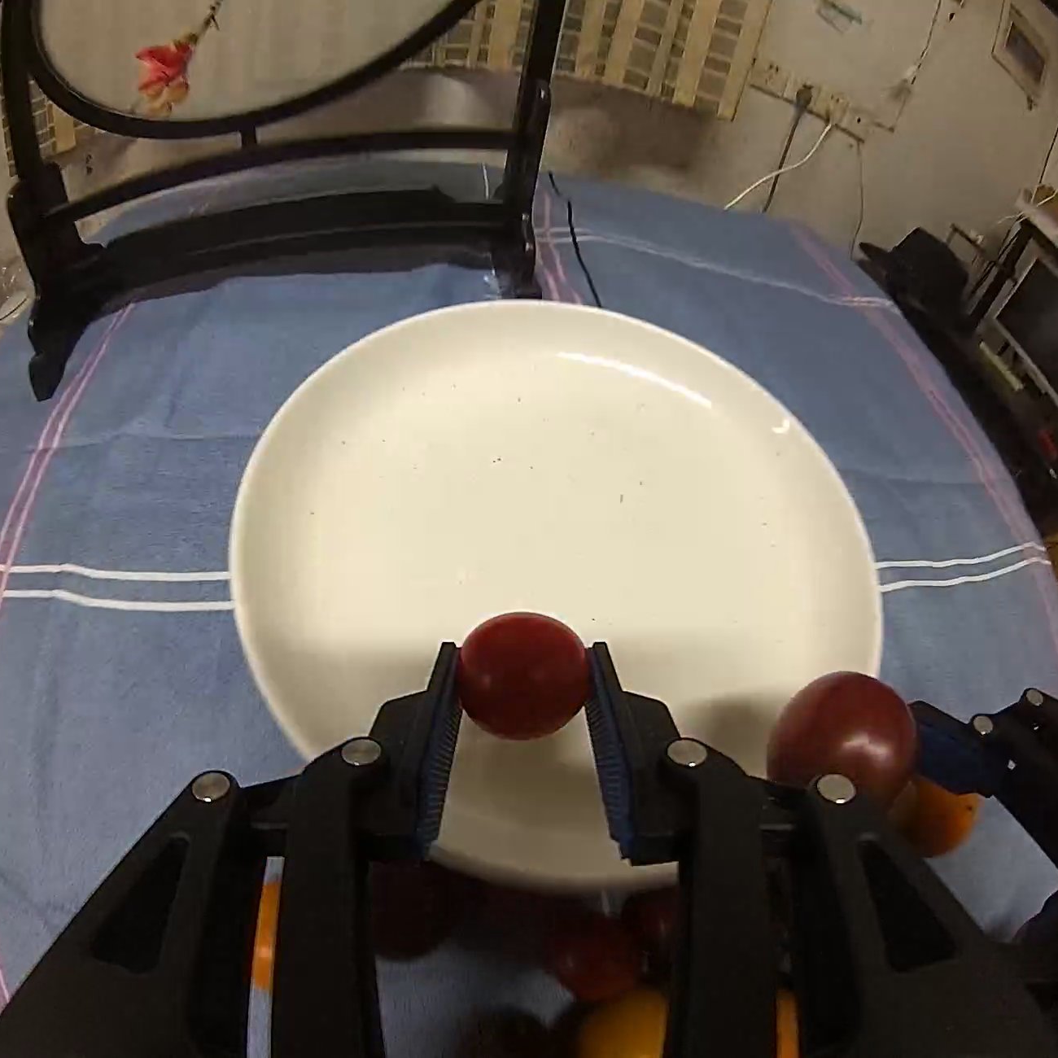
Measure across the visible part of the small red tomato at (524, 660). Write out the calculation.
Actual span ≈ 3.0 cm
Edges: (524, 612), (524, 740)
Apparent span = 740 - 612 = 128 px
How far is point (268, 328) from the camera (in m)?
0.255
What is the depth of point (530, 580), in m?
0.189
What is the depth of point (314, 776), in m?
0.069
